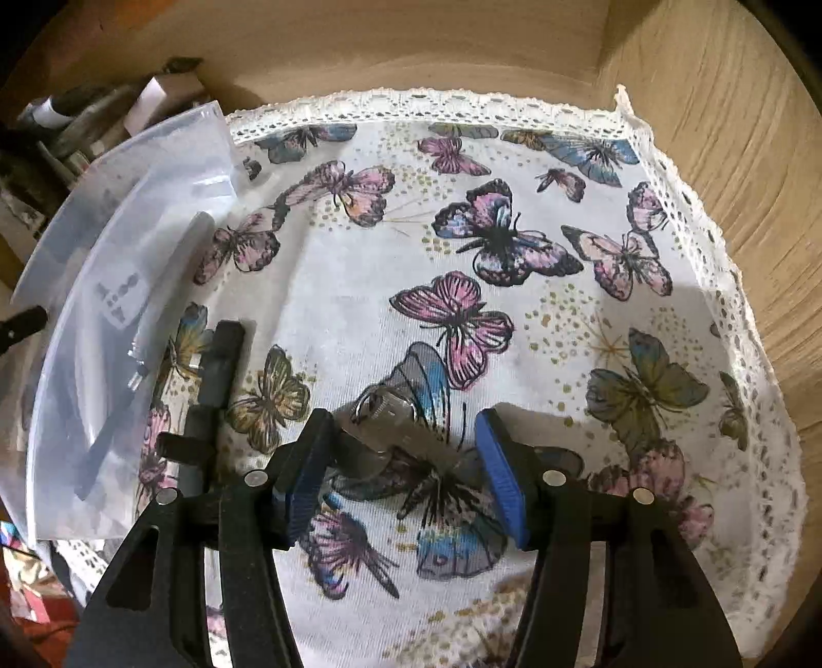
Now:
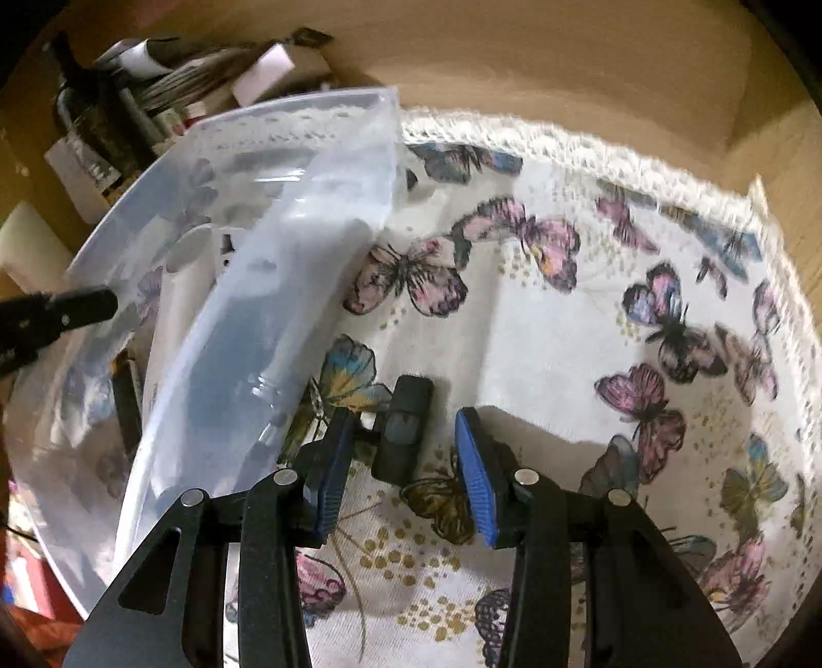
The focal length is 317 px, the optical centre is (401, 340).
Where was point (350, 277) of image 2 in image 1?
[198, 258]
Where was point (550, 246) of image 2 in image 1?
[361, 191]
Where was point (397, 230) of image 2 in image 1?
[236, 213]
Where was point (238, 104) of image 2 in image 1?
[129, 136]
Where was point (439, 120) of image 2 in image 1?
[283, 111]
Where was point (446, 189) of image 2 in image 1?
[281, 169]
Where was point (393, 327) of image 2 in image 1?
[221, 287]
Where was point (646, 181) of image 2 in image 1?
[487, 114]
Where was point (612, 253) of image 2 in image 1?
[428, 183]
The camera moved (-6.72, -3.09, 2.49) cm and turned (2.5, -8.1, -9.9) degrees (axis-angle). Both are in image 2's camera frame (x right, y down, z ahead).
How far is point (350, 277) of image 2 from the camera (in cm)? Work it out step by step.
In image 1: (198, 258)
Lens distortion: too large to triangulate
Estimated depth ≈ 15.7 cm
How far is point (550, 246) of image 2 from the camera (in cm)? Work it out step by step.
In image 1: (361, 191)
Lens distortion: too large to triangulate
Estimated depth ≈ 16.0 cm
